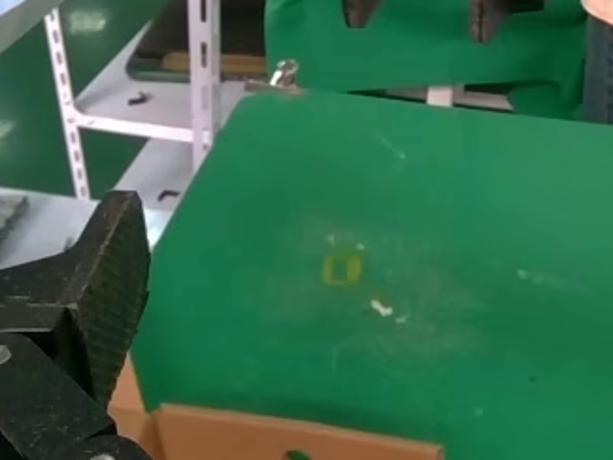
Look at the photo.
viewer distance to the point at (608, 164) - 81.7 centimetres
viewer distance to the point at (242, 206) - 75.9 centimetres
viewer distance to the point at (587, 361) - 61.7 centimetres
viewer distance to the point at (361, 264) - 69.8 centimetres
